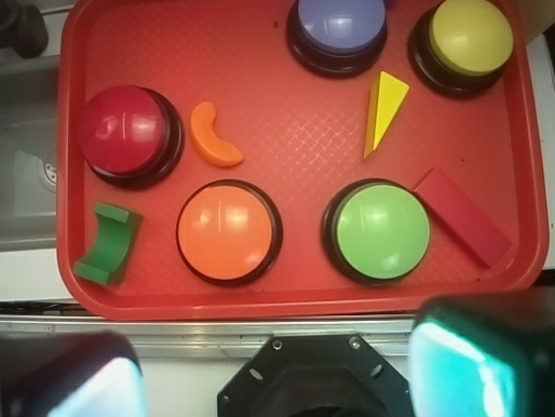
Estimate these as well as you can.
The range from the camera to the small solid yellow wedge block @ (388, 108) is 28.6 centimetres.
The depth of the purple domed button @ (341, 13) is 28.8 centimetres.
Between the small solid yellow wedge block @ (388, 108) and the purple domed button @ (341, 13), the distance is 8.6 centimetres.
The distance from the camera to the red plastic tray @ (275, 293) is 29.7 centimetres.
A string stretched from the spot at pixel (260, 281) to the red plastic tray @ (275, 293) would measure 1.6 centimetres.
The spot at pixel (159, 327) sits 29.2 centimetres from the camera.
